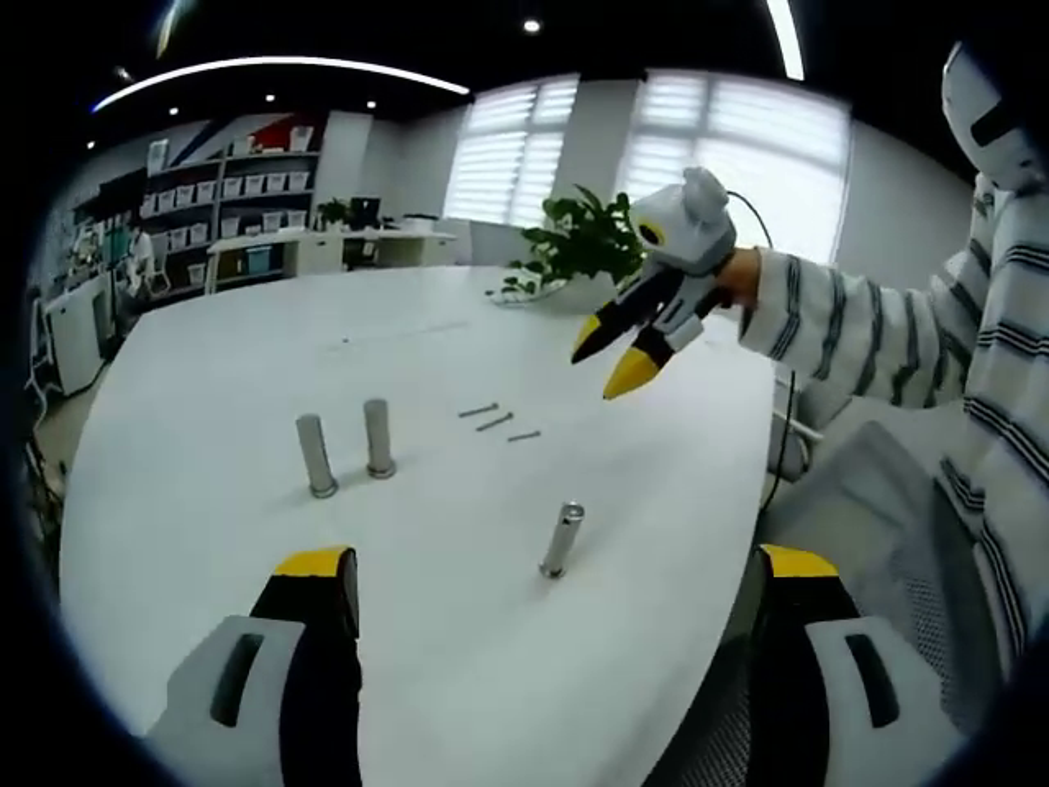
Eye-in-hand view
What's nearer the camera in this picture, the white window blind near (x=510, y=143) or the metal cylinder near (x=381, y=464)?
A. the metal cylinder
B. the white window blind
A
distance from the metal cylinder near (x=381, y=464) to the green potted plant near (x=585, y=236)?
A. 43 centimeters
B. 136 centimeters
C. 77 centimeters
C
